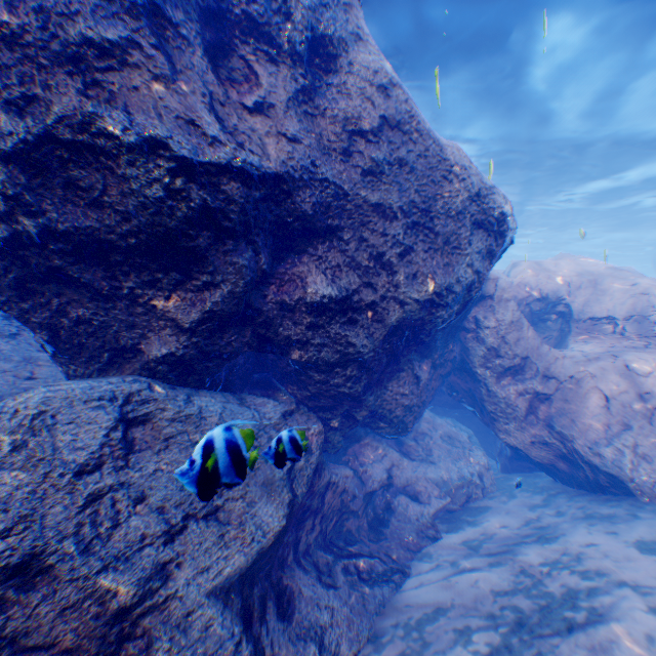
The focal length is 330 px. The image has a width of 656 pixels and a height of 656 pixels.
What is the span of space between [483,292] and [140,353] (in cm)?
685

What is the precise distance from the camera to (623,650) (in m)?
3.09

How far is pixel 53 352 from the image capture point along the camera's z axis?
11.7 feet

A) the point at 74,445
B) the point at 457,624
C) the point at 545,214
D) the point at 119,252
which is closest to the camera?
the point at 74,445

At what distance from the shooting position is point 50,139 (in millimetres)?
2547

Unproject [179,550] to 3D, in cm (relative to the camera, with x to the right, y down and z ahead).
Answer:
(-141, 212, 312)

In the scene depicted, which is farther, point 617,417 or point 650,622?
point 617,417

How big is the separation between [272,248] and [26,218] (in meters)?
2.35

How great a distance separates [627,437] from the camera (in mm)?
6125

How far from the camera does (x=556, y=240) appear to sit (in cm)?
3156

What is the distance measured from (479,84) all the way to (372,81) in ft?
32.0

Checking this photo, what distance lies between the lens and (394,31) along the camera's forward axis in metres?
9.38

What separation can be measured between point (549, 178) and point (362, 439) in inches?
758

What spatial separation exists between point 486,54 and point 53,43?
469 inches

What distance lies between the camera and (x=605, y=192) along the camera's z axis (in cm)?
1964

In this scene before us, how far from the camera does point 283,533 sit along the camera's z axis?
4.61 m

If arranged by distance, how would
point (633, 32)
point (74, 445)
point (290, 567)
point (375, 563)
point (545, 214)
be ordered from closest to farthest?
point (74, 445) → point (290, 567) → point (375, 563) → point (633, 32) → point (545, 214)

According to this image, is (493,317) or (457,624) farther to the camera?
(493,317)

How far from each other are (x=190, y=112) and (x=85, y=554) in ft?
13.0

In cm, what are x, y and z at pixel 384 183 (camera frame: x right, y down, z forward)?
(78, -198, 452)

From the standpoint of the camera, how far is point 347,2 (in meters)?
4.32

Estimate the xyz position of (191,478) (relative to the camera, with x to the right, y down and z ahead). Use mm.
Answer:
(-888, 975, 2129)

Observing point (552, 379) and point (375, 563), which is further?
point (552, 379)
